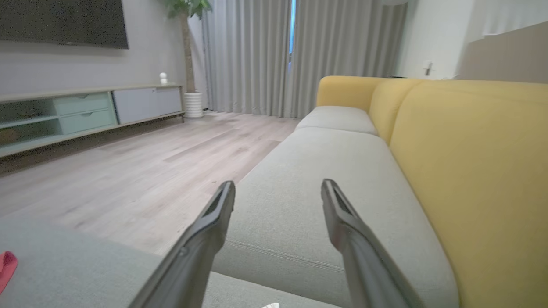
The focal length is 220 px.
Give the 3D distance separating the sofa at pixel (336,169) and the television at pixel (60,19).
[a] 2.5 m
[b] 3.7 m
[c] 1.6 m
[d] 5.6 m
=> a
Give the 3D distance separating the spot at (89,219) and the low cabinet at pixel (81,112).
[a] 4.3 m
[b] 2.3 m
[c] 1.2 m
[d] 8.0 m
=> c
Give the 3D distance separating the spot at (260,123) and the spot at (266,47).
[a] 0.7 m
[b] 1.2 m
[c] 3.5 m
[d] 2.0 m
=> b
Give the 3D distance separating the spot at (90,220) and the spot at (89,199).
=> 0.2 m
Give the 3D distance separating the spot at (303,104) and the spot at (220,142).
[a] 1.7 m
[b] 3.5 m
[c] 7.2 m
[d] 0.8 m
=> a
